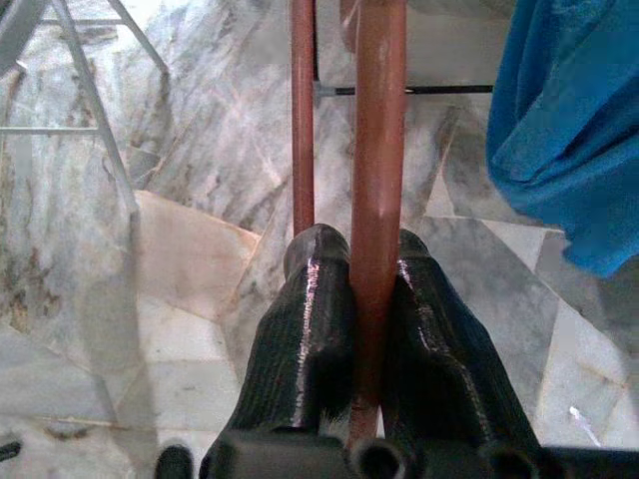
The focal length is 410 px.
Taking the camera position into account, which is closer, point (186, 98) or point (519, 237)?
point (519, 237)

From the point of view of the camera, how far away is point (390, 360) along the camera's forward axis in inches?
2.68

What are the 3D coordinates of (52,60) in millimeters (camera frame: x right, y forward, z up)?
(-739, 1129, 493)

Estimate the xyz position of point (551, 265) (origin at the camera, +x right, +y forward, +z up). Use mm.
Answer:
(490, 858, -59)

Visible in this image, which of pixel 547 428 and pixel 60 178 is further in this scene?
pixel 60 178

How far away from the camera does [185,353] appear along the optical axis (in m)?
0.82

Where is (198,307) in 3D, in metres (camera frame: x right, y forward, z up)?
(-0.252, 0.850, -0.146)

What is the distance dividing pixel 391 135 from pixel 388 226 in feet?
0.05

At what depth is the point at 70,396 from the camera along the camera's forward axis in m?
0.81

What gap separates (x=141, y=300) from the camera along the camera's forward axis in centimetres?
86.2

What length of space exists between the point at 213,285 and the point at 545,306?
0.69m

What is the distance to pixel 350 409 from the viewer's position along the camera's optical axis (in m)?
0.07

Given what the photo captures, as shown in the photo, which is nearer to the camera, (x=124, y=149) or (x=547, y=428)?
(x=547, y=428)

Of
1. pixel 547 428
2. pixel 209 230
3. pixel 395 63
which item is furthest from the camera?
pixel 209 230

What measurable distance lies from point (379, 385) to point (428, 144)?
3.180ft

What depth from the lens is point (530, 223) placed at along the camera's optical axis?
2.928ft

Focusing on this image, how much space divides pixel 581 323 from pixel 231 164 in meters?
0.83

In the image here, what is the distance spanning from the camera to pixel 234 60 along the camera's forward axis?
3.613ft

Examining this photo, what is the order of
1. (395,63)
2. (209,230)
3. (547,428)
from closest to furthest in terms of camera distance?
(395,63), (547,428), (209,230)

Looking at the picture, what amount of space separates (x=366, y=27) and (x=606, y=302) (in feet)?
3.19

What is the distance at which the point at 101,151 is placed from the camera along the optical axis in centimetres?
100.5

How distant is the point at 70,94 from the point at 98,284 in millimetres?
555

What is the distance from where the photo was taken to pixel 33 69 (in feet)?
3.67
